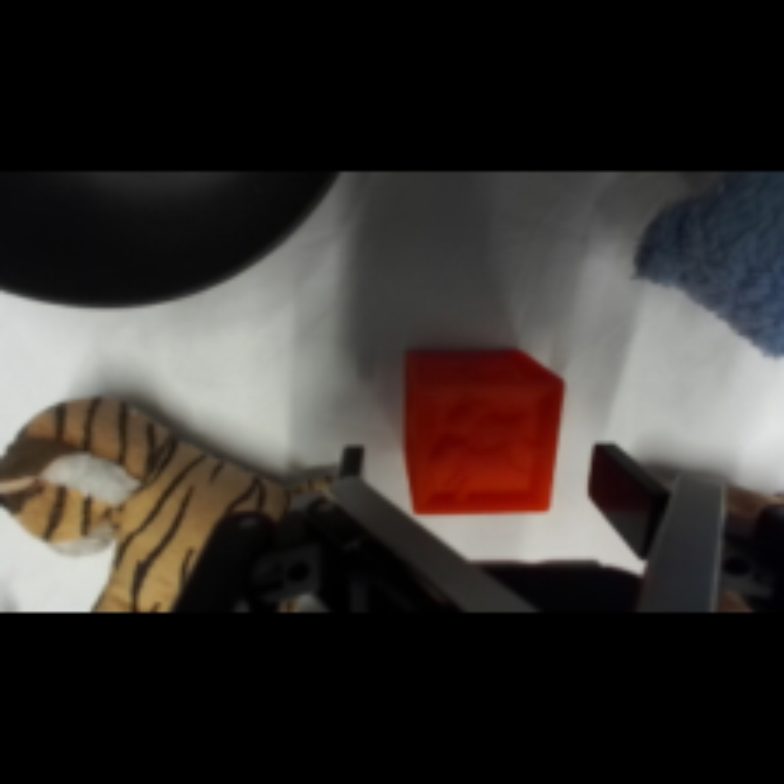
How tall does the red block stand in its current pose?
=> 4.8 cm
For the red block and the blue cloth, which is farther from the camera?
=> the red block
